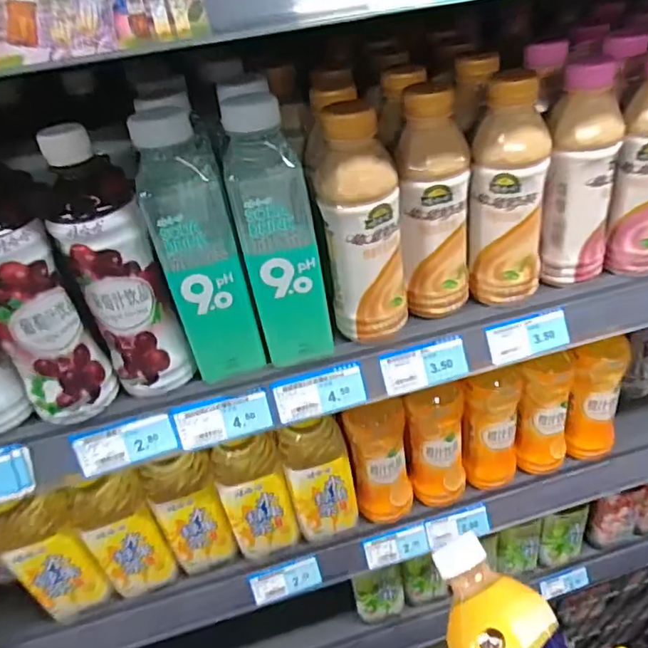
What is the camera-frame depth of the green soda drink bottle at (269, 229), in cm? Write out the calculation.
Opposite edges: (242, 93), (307, 361)
Physical size across the view: about 21.6 cm
Size in pixels = sqrt((307 - 242)^2 + (361 - 93)^2) = 276 px
Focal length: about 560 px
Depth = focal length * physical size / size in pixels = 560 * 21.6 / 276 = 43.8 cm
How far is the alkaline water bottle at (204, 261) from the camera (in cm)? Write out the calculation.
Opposite edges: (158, 106), (228, 378)
Physical size across the view: about 21.6 cm
Size in pixels = sqrt((228 - 158)^2 + (378 - 106)^2) = 281 px
Depth = focal length * physical size / size in pixels = 560 * 21.6 / 281 = 43.0 cm
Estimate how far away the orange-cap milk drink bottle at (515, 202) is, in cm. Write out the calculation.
Opposite edges: (515, 68), (509, 303)
Physical size across the view: about 19.9 cm
Size in pixels = sqrt((515 - 509)^2 + (303 - 68)^2) = 235 px
Depth = focal length * physical size / size in pixels = 560 * 19.9 / 235 = 47.4 cm
